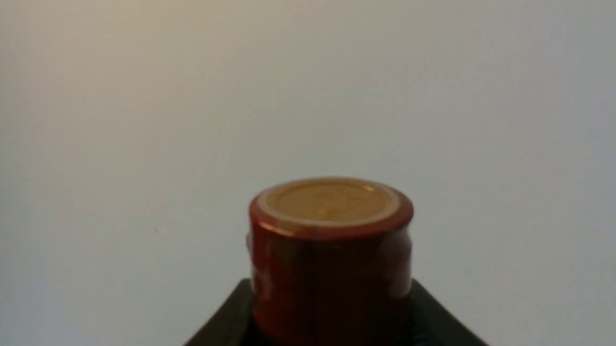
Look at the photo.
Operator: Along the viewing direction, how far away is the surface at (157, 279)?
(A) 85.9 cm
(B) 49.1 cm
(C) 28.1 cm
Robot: (B)
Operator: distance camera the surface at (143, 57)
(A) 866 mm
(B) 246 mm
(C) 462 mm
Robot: (C)
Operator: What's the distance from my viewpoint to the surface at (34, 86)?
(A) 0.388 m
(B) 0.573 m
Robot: (B)
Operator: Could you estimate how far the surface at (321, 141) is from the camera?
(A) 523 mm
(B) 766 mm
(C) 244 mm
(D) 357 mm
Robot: (D)
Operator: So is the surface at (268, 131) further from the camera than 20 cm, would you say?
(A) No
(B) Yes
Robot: (B)
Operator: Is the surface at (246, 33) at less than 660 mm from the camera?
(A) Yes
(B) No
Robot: (A)
